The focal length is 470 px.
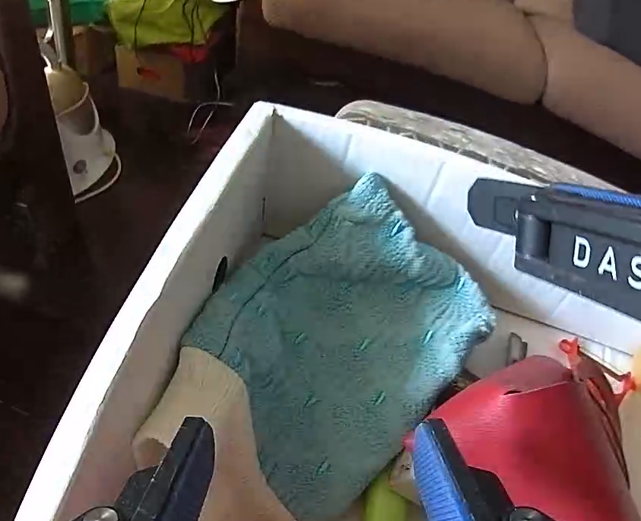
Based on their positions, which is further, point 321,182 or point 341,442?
point 321,182

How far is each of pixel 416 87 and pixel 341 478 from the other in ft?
2.946

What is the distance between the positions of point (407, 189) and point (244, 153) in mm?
94

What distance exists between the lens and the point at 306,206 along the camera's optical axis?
282mm

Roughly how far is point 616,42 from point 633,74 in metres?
0.147

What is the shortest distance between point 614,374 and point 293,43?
0.913m

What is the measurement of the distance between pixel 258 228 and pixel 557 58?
90.9 centimetres

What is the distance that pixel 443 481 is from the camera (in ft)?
0.290

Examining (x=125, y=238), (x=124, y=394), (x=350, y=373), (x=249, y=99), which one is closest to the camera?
(x=124, y=394)

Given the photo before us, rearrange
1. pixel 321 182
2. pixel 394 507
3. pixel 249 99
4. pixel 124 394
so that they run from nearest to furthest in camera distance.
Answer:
pixel 124 394
pixel 394 507
pixel 321 182
pixel 249 99

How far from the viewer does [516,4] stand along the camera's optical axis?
113.4 cm

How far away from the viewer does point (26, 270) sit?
0.762 m

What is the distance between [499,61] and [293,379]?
34.59 inches

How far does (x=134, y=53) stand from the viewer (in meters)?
1.113

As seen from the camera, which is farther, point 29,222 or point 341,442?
point 29,222

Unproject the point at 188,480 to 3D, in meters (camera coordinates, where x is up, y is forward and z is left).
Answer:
(-0.045, 0.087, 0.028)

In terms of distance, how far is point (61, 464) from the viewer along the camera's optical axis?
0.112m

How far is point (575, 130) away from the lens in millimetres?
884

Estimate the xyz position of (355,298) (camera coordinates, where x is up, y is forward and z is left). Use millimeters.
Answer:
(-21, 261, -19)

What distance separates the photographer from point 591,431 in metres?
0.147

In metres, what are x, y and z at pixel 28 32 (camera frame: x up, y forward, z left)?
(0.349, 0.534, 0.422)

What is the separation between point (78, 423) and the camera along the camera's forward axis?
0.121m
